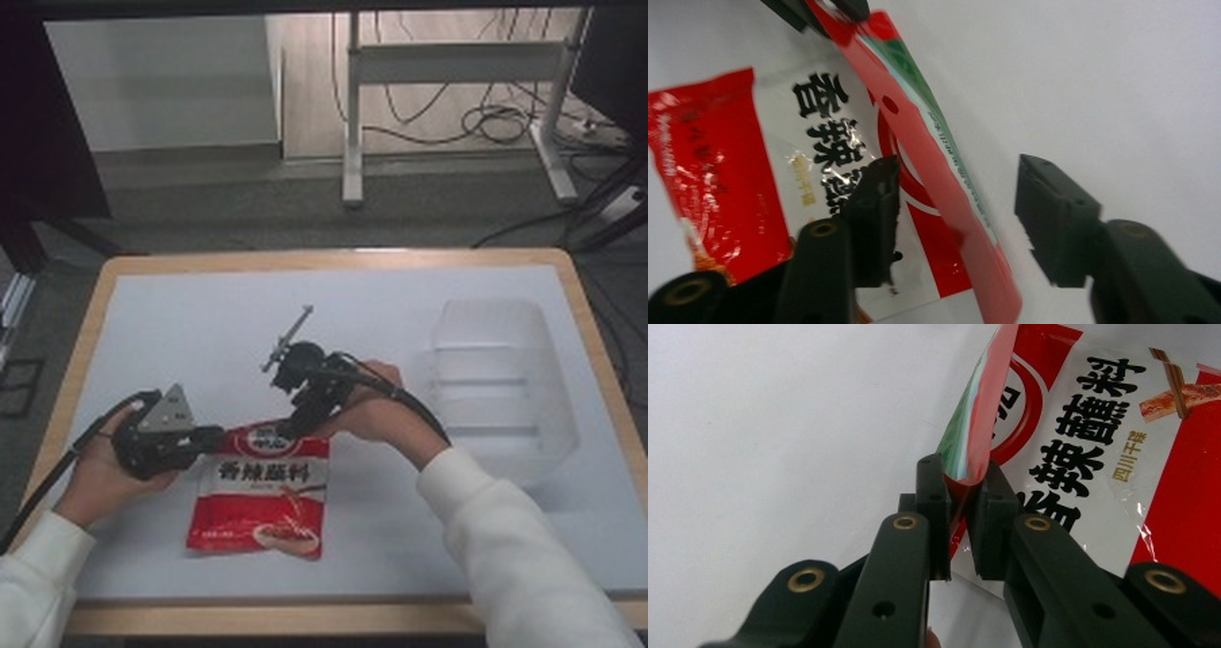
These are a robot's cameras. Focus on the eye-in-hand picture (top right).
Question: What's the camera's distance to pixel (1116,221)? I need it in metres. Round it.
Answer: Its depth is about 0.07 metres.

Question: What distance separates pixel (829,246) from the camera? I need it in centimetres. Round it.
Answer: Around 6 centimetres.

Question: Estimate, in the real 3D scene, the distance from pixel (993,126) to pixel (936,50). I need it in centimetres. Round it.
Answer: 5 centimetres

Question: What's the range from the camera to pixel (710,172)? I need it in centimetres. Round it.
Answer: 15 centimetres from the camera.

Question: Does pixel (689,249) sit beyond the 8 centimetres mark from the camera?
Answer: Yes.

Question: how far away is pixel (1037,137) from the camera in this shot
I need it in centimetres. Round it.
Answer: Maybe 16 centimetres.

